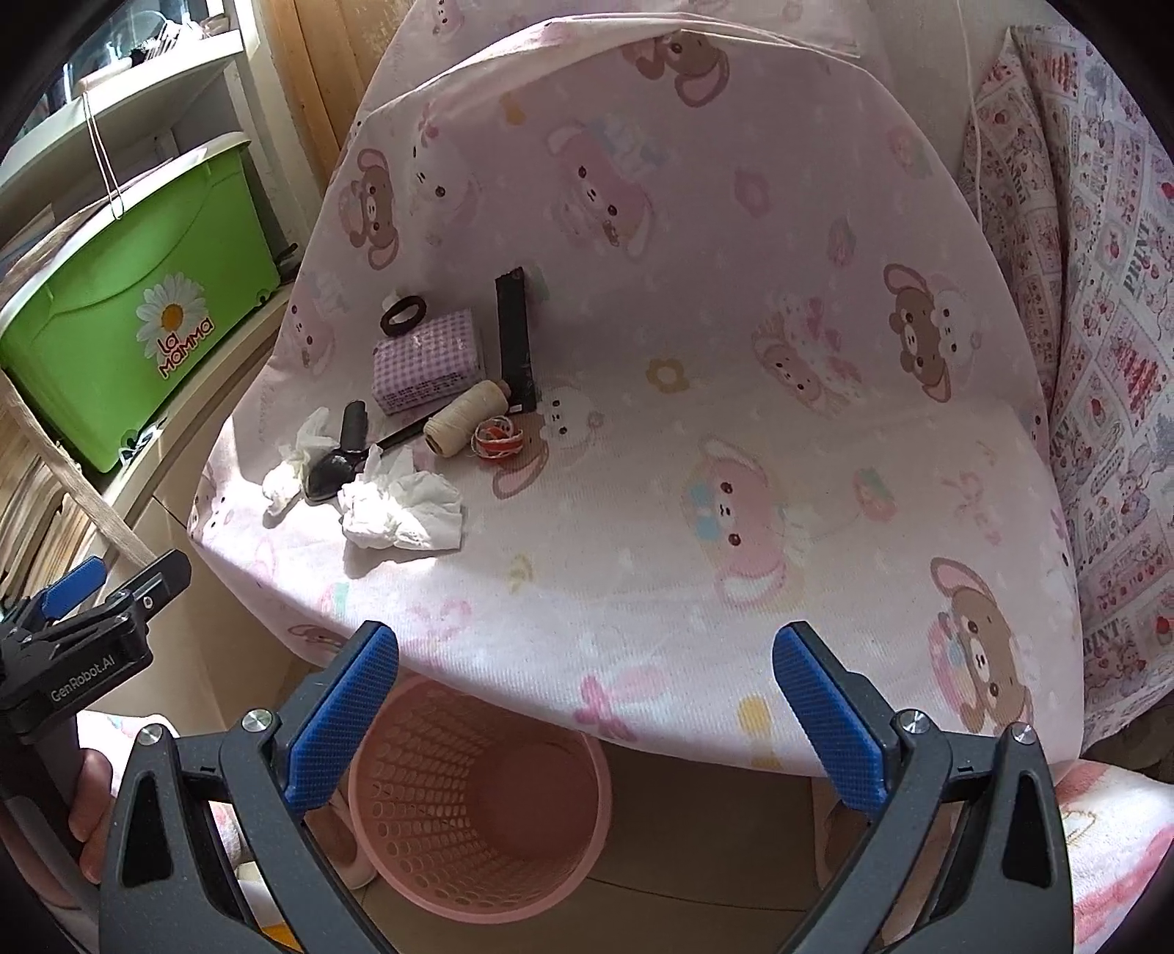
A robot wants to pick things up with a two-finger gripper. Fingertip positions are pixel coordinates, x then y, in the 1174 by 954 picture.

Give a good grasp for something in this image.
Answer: [[364, 580], [414, 450]]

